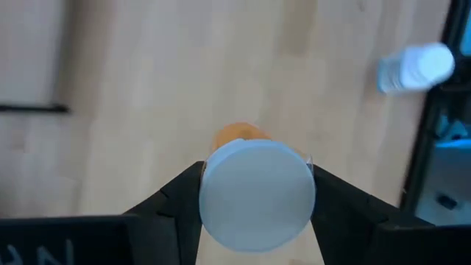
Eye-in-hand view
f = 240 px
Q: What's the depth to the white cap? Reply in plain English.
A: The camera is 3.2 in from the white cap.
Q: Please check if the white cap's width goes beyond 3 in. Return a boolean.
A: false
